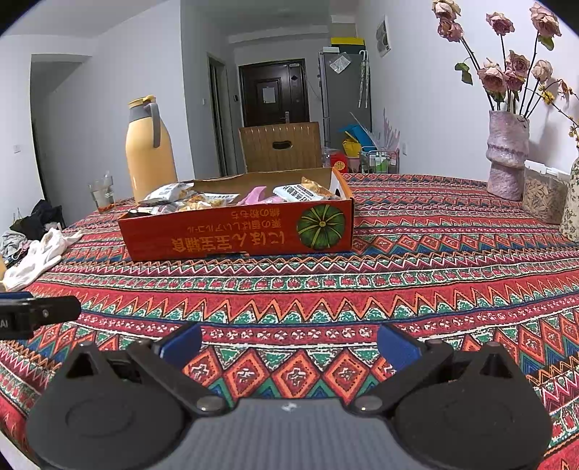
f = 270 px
hey which is further back, the low red cardboard box at (x=235, y=235) or the yellow thermos jug at (x=150, y=148)
Options: the low red cardboard box | the yellow thermos jug
the yellow thermos jug
Which is farther from the spot the photo was taken from, the point at (x=149, y=98) or the point at (x=186, y=83)?
Options: the point at (x=186, y=83) | the point at (x=149, y=98)
the point at (x=186, y=83)
When you look at this photo, can you tell me which of the two, the point at (x=274, y=71) or the point at (x=368, y=95), is positioned farther away from the camera that took it?
Options: the point at (x=368, y=95) | the point at (x=274, y=71)
the point at (x=274, y=71)
